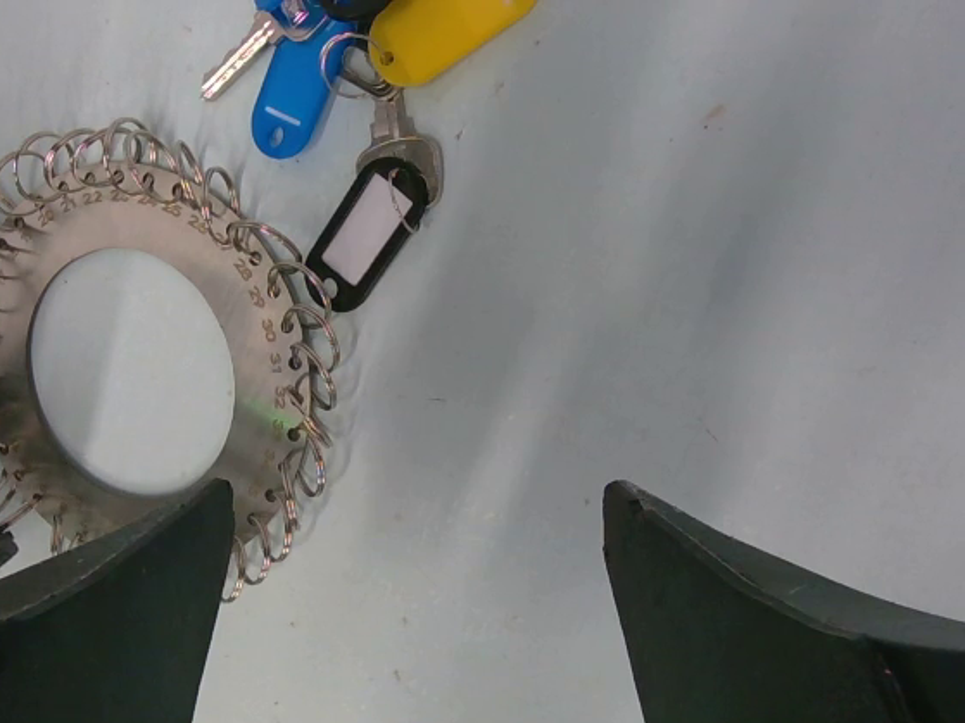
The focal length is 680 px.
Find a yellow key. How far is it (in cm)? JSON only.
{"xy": [422, 35], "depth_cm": 17.4}
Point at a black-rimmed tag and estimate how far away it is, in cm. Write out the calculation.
Position in the image: (353, 254)
Edge pixels: (335, 284), (411, 164)
Apparent size = √((411 − 335)² + (284 − 164)²) = 142 px
True size ≈ 4.0 cm
Depth = focal length × true size / apparent size = 680 × 4.0 / 142 = 19.2 cm
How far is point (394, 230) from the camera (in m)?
0.190
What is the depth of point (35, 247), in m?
0.233
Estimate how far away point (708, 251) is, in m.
0.170
